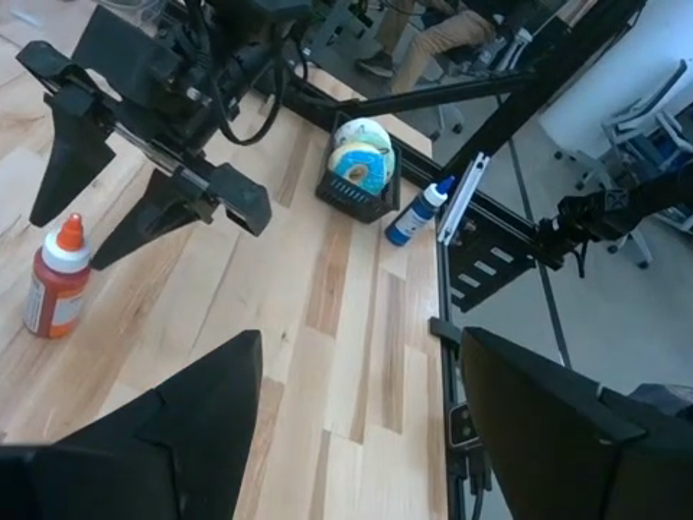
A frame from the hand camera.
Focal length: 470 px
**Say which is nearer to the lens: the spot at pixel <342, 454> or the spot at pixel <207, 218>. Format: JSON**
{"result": "spot at pixel <207, 218>"}

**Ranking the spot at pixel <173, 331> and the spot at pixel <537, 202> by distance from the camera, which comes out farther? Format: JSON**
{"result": "spot at pixel <537, 202>"}

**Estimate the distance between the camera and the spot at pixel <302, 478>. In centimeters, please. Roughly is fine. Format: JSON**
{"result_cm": 38}

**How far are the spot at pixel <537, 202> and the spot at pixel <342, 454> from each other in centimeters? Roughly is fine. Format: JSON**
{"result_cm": 357}

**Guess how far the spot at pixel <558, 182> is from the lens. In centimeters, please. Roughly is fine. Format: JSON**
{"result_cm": 417}

